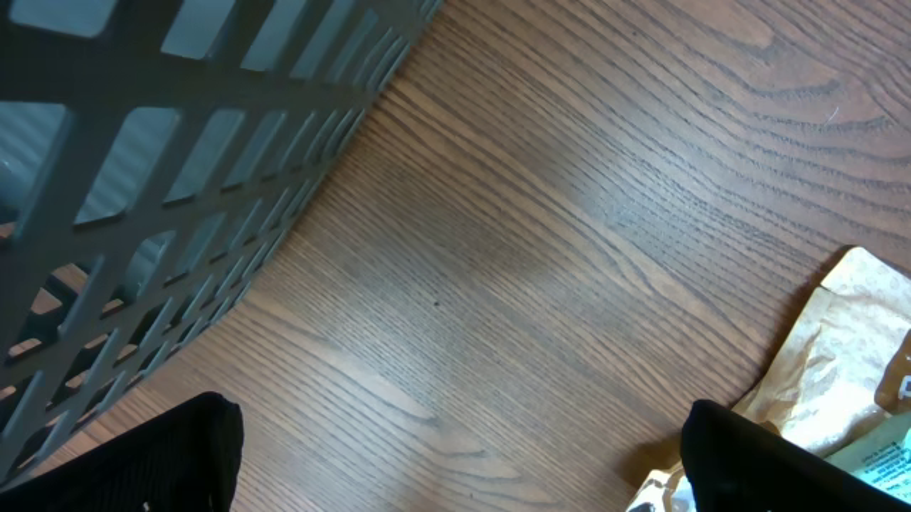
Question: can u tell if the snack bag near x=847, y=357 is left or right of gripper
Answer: Right.

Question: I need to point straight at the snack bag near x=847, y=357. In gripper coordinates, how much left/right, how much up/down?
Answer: Right 0.200 metres, down 0.077 metres.

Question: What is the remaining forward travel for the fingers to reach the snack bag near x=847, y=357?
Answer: Around 0.117 metres.

